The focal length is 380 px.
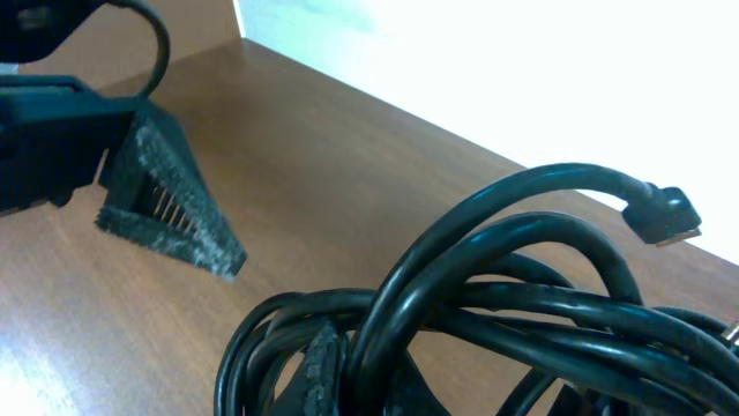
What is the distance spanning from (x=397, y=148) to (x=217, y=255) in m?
0.469

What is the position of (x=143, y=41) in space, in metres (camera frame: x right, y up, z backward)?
(-0.453, 0.337, -0.757)

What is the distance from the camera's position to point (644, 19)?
382mm

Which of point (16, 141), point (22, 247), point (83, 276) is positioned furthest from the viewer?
point (22, 247)

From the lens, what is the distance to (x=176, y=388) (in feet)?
1.134

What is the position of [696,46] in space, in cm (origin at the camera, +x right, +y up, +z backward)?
(32.6, 15.7, -36.7)

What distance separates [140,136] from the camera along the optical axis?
0.157 meters

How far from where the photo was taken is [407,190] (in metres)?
0.537

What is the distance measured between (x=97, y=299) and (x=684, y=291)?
655mm

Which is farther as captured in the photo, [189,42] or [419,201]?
[189,42]

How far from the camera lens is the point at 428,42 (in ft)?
1.876

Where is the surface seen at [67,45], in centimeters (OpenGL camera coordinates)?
(-54.4, 29.3, -67.6)

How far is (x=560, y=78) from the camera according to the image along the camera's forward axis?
0.469m

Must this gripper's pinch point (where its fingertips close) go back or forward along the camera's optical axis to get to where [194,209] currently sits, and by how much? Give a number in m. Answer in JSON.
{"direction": "forward", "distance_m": 0.066}

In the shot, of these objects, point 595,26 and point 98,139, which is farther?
point 595,26

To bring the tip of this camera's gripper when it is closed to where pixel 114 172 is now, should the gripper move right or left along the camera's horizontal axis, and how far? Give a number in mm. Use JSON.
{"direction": "left", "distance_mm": 112}

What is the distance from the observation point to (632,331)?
0.279 feet

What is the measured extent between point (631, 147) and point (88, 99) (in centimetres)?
53.2

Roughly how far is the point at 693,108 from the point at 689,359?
1.427 feet

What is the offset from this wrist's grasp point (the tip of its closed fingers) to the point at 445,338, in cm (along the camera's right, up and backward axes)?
(8.1, -9.9, -28.7)

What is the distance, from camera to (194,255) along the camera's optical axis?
16.9cm

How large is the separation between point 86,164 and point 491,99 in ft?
1.691

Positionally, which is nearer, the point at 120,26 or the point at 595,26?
the point at 595,26

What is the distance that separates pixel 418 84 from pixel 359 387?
61.0 cm

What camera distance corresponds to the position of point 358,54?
684 millimetres

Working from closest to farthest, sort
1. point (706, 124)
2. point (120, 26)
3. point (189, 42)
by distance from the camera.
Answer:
point (706, 124) → point (120, 26) → point (189, 42)

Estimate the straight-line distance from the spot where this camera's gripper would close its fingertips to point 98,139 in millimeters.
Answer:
139
